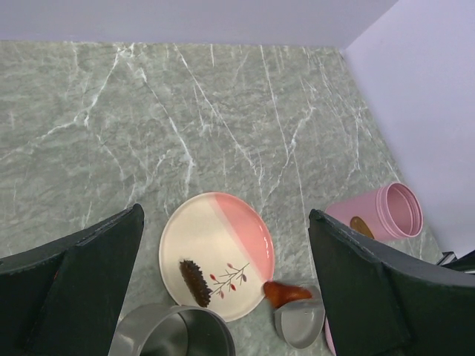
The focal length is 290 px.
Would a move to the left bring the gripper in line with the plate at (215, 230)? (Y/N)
Y
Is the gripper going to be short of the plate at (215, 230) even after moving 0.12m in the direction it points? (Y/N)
Y
